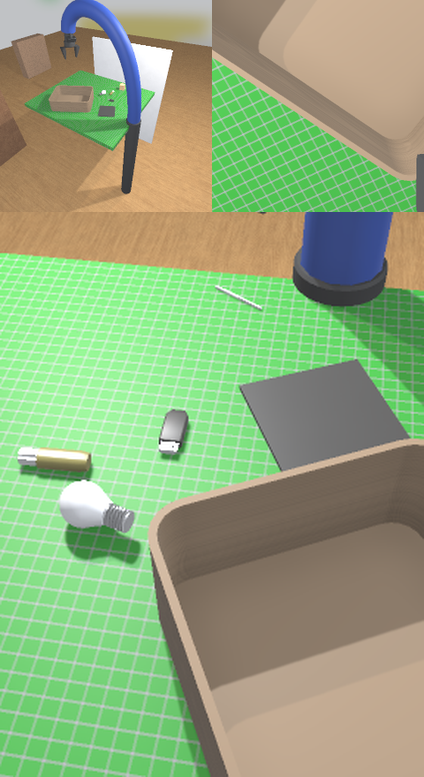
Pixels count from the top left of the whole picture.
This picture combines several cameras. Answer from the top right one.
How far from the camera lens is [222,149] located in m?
0.468

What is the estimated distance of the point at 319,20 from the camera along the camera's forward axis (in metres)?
0.423

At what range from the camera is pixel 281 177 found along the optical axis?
1.571ft

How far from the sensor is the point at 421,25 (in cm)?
42.5
